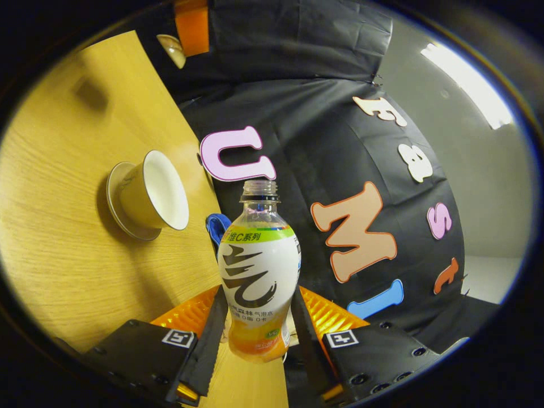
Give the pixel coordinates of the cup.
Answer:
[154,196]

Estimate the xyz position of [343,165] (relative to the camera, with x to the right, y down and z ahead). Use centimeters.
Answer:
(31.9, -19.3, 74.6)

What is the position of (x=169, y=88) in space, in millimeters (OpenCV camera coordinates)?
(-450, -602, 557)

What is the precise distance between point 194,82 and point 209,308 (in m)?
0.911

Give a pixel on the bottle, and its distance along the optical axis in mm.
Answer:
(259,272), 99 mm

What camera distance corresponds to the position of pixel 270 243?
104mm

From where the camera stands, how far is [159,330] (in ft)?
0.178

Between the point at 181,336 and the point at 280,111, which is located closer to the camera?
the point at 181,336

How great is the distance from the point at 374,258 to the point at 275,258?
709 mm

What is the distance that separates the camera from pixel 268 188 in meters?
0.120

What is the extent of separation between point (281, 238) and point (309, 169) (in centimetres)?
67.4

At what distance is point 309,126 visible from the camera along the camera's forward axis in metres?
0.791

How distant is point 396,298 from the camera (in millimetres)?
567

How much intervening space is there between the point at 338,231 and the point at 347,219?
7.1 cm

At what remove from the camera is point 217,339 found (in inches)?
2.85

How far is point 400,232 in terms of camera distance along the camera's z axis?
0.670 meters

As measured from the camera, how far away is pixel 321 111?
0.821 metres

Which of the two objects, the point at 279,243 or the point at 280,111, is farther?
the point at 280,111

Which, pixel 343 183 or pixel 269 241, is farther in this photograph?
pixel 343 183
